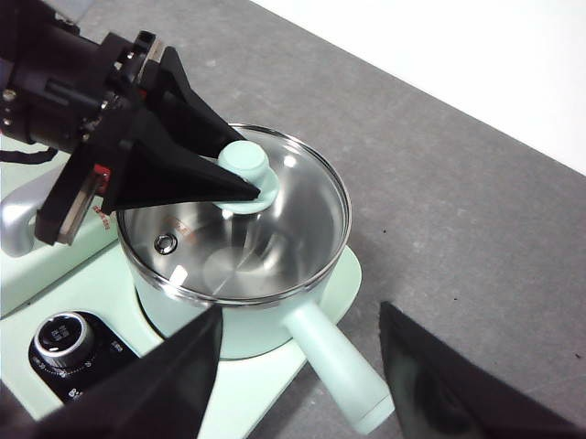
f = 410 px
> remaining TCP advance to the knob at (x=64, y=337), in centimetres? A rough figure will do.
approximately 13 cm
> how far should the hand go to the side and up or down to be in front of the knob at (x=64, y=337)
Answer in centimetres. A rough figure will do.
left 16 cm, down 10 cm
